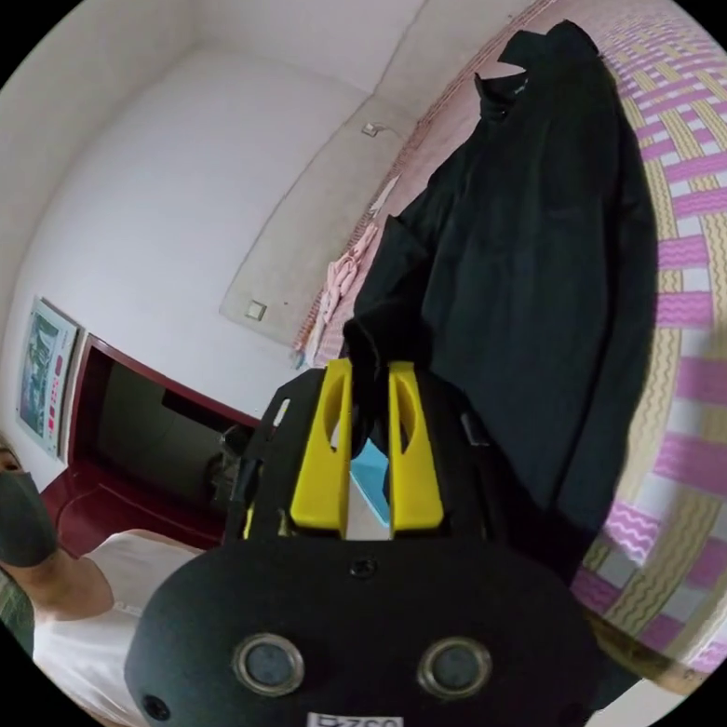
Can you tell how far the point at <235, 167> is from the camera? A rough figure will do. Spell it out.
four feet

